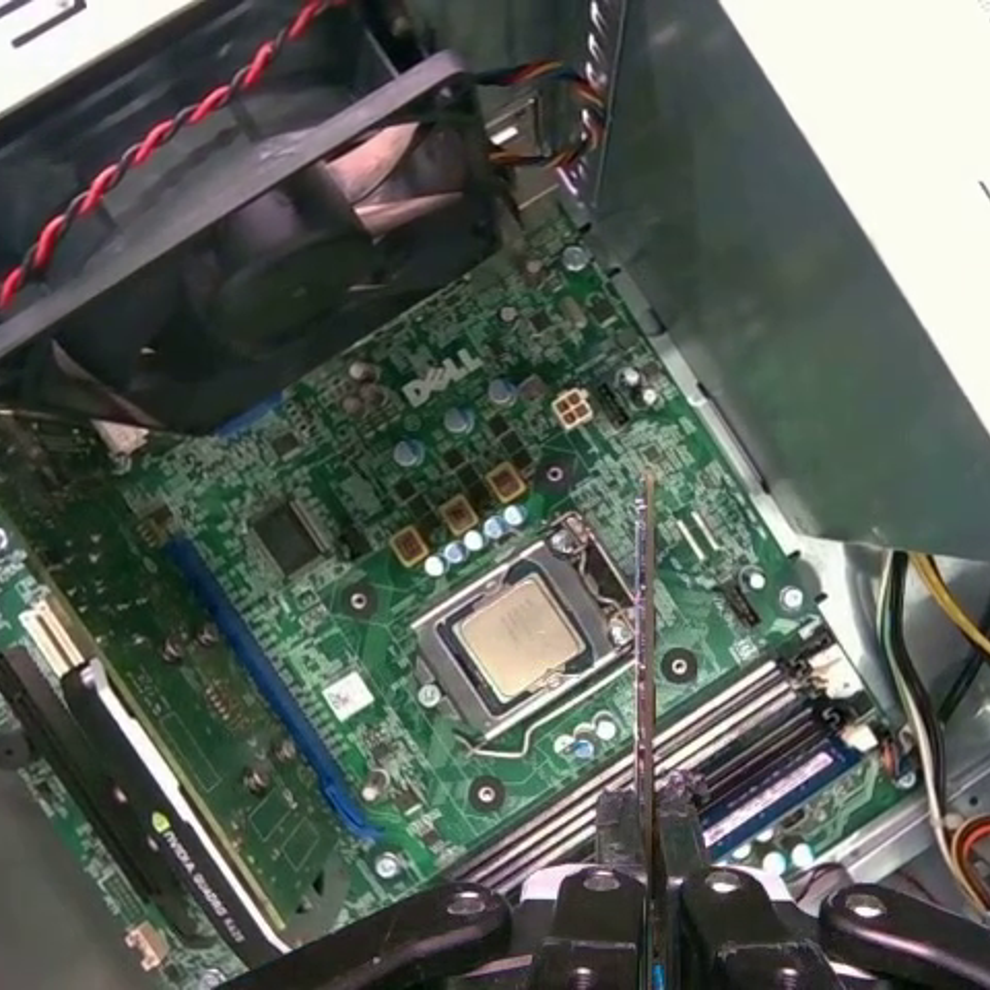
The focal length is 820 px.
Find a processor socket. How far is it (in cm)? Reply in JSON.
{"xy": [522, 638], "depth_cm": 26.2}
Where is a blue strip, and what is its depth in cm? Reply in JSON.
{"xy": [182, 551], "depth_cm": 25.3}
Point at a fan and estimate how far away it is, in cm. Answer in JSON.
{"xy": [293, 221], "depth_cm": 14.9}
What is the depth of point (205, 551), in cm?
26.1
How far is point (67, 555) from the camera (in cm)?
19.9
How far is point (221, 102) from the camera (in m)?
0.113
